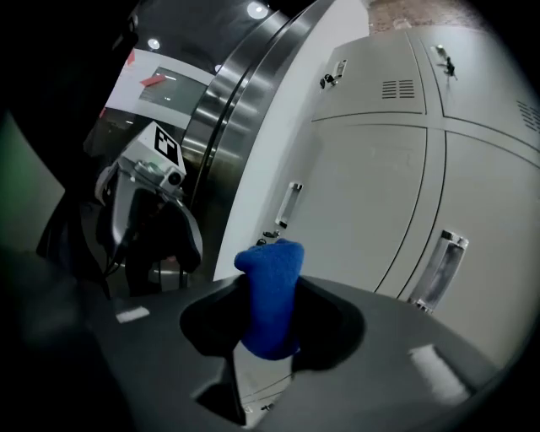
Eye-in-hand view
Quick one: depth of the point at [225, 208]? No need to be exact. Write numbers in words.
Two hundred ninety-six millimetres
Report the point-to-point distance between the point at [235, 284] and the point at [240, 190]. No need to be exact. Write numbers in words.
Two hundred eighty-seven millimetres
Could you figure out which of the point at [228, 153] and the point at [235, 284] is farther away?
The point at [228, 153]
